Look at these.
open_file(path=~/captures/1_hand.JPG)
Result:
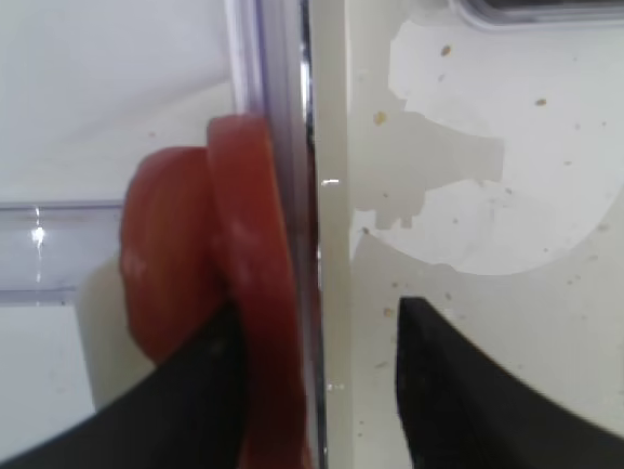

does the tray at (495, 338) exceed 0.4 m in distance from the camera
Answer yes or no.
no
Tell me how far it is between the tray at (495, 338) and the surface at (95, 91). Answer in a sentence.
It's about 0.146 m.
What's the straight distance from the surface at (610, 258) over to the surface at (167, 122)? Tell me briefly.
0.141 m or so.
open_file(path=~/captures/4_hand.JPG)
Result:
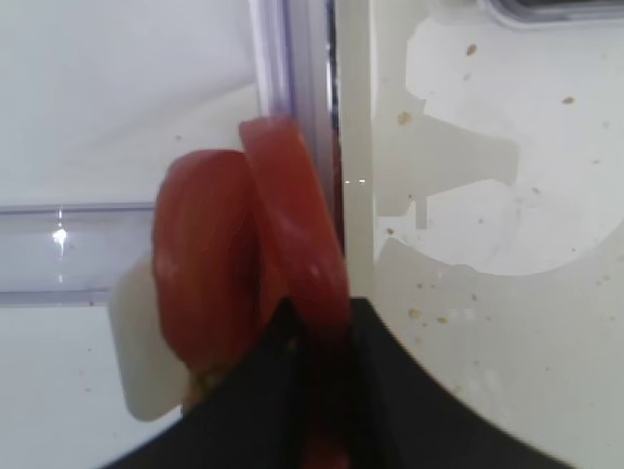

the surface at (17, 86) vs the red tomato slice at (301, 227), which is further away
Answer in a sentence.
My answer is the surface at (17, 86).
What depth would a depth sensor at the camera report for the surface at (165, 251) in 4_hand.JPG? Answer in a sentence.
The camera is 0.103 m from the surface at (165, 251) in 4_hand.JPG.
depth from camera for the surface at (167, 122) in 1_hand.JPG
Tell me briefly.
0.157 m from the camera.
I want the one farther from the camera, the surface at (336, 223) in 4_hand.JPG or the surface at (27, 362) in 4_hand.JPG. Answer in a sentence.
The surface at (27, 362) in 4_hand.JPG lies farther out.
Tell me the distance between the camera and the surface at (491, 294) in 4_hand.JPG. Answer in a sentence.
The surface at (491, 294) in 4_hand.JPG sits about 0.169 m away.
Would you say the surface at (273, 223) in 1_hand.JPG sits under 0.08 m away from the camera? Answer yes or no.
no
